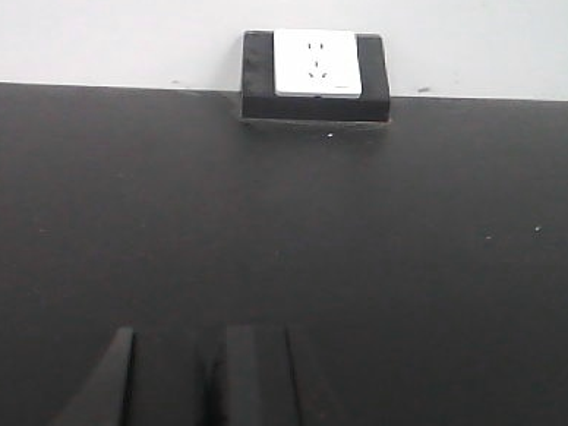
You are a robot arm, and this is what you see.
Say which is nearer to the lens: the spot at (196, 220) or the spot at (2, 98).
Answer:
spot at (196, 220)
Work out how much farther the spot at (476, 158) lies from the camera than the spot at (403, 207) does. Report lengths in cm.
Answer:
10
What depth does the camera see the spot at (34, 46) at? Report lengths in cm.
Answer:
77
